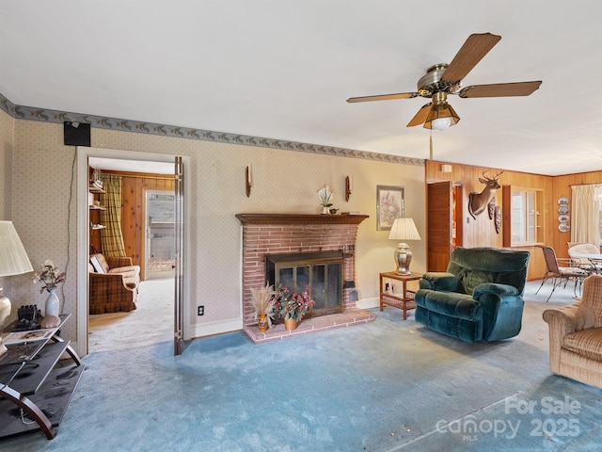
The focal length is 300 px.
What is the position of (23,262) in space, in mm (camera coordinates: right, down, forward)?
(-1717, 224, 1863)

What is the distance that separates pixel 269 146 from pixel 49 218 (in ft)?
8.03

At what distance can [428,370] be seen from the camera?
2666 mm

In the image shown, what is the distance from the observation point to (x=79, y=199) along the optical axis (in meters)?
3.00

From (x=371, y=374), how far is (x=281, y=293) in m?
1.43

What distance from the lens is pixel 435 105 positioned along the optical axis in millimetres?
2084

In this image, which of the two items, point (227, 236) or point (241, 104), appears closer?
point (241, 104)

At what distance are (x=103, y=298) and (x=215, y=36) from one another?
412 cm

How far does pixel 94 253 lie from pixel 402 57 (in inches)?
219

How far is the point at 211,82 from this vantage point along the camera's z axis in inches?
93.4

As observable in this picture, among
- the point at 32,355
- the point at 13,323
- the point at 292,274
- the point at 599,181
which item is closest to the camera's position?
the point at 32,355

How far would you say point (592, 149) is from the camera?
14.5 feet

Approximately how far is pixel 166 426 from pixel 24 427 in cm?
85

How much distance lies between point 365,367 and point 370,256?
2.21 m

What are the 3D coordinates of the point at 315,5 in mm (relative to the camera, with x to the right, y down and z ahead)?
(73, -1110, 1519)

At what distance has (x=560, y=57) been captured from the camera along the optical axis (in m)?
2.00

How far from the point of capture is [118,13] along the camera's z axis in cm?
158

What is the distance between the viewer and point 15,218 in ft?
9.12

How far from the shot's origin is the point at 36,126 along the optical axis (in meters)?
2.84

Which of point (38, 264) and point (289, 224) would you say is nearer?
point (38, 264)

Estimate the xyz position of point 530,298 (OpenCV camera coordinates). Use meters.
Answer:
(3.95, 1.24, 5.18)

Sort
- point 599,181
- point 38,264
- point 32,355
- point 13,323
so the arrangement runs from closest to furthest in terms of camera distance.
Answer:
1. point 32,355
2. point 13,323
3. point 38,264
4. point 599,181
